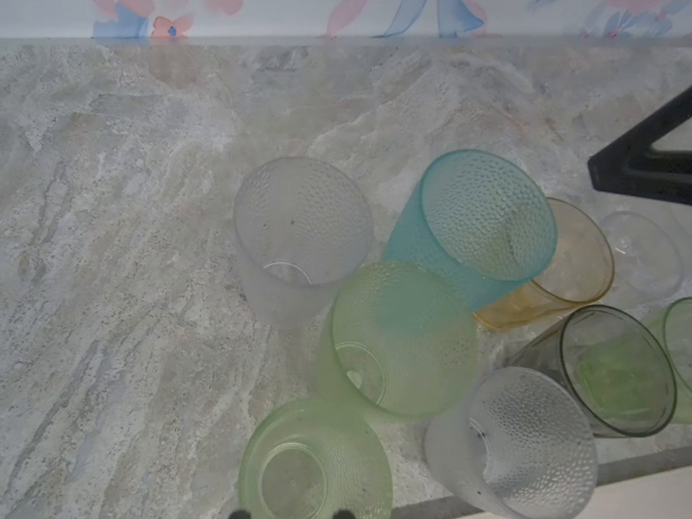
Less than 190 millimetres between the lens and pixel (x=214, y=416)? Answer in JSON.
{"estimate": false}
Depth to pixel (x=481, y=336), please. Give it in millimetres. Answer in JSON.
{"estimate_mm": 341}
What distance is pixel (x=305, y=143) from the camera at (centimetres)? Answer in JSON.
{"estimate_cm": 38.2}
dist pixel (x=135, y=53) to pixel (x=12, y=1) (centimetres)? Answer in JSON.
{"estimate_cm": 10.7}
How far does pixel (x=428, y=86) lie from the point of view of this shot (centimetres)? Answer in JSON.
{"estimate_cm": 45.4}
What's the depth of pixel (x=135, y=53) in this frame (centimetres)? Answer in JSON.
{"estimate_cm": 37.7}
